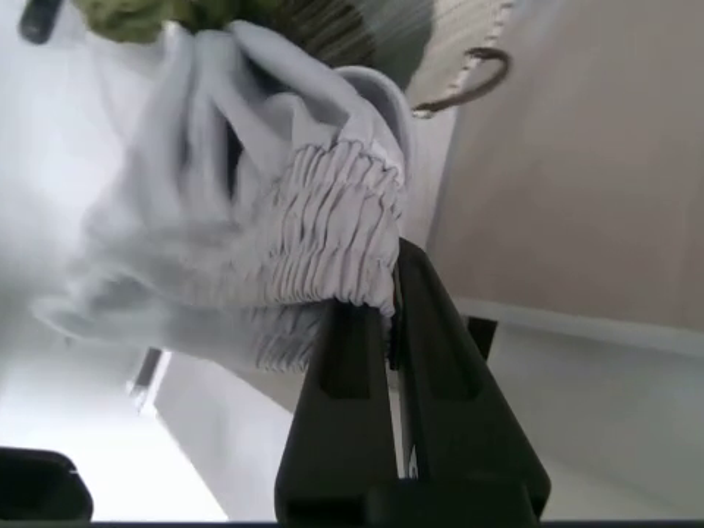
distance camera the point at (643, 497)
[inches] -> 32.7 in
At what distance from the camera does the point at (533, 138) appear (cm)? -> 105.2 cm
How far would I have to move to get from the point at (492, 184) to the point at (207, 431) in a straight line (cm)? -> 81.7 cm
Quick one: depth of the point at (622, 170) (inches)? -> 35.0 in
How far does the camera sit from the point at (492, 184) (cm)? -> 110.1 cm
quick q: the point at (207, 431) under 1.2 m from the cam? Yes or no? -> yes
